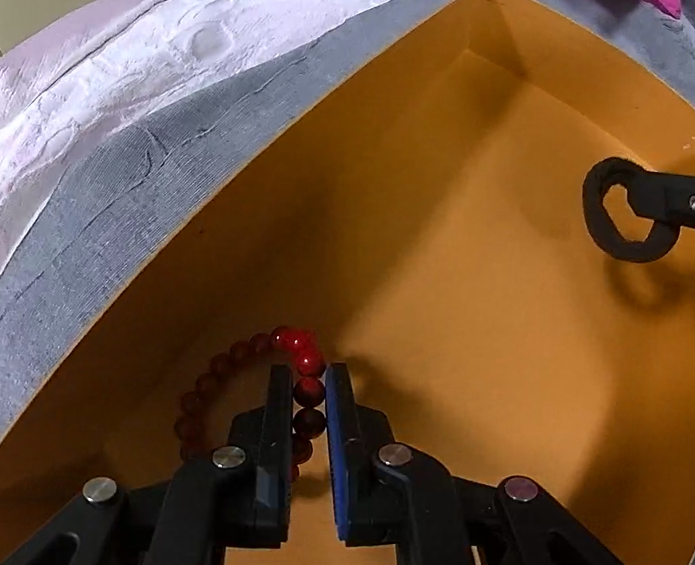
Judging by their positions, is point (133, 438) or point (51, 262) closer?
point (133, 438)

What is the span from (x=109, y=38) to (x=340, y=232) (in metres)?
0.273

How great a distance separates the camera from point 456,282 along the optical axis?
0.172 meters

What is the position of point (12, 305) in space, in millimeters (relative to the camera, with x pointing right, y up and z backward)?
(-167, -13, -157)

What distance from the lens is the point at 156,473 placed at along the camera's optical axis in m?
0.128

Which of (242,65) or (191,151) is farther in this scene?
(242,65)

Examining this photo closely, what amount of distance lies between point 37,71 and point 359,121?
27.2 centimetres

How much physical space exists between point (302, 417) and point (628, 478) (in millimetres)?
151

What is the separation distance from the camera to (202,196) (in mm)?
186

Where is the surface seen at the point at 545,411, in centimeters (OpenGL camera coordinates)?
(8.2, -5.2, -15.1)

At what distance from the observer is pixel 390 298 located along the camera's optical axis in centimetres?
16.6

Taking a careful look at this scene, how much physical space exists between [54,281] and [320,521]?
160 millimetres

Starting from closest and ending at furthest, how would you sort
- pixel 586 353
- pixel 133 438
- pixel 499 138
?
1. pixel 133 438
2. pixel 586 353
3. pixel 499 138

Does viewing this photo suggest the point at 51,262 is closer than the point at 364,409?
No

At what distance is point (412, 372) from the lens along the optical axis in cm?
15.4

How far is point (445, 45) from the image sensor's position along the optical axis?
0.696ft

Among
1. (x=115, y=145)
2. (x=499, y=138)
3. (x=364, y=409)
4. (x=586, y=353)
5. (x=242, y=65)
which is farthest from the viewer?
(x=242, y=65)

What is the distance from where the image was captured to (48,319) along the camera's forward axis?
156 mm

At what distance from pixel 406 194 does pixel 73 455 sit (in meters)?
0.177

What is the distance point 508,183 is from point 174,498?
19.9 centimetres

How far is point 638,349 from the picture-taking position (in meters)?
0.167

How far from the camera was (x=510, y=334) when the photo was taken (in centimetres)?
16.4

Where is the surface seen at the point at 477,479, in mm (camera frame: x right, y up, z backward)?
(50, -74, -138)
